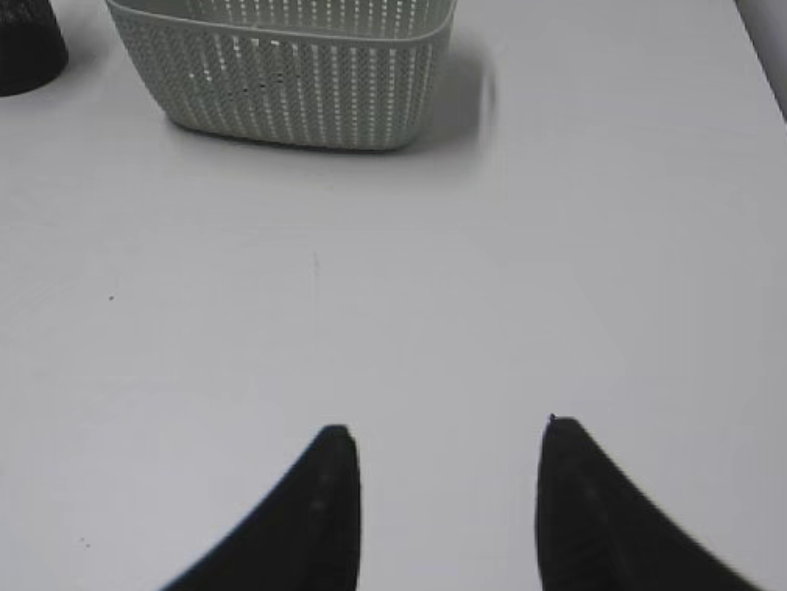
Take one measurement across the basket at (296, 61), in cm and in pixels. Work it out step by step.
Physical span: about 18.4 cm
Edge pixels: (134, 63), (441, 63)
Apparent span = 441 - 134 = 307 px
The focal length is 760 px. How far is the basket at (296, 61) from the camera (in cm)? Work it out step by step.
Distance = focal length * physical span / apparent span = 760 * 18.4 / 307 = 45.6 cm
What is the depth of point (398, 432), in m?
0.377
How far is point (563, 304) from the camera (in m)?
0.433
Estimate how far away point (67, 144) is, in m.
0.491
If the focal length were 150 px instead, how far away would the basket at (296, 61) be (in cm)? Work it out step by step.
Distance = focal length * physical span / apparent span = 150 * 18.4 / 307 = 9.0 cm
